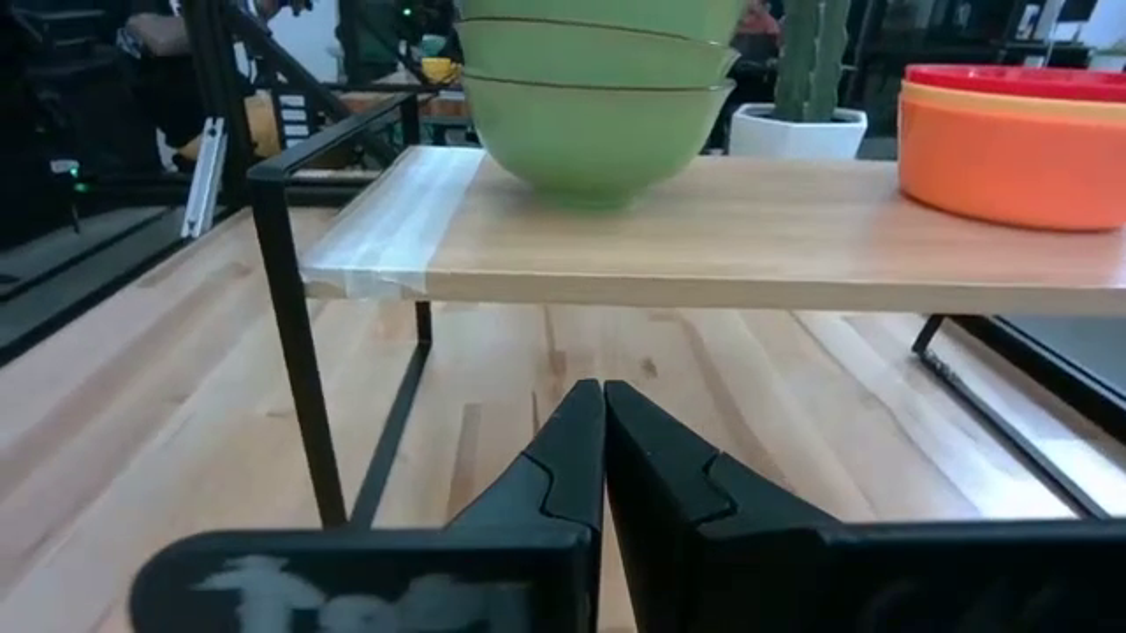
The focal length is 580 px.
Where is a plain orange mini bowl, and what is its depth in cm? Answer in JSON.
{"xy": [1010, 160], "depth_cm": 23.6}
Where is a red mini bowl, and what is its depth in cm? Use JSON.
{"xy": [1068, 85], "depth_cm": 28.5}
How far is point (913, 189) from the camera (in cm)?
28.0
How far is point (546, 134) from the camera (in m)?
0.214
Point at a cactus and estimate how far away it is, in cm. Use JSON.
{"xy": [815, 32], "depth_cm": 55.2}
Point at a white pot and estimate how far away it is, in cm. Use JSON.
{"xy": [764, 138], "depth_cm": 57.8}
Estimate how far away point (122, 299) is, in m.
0.489
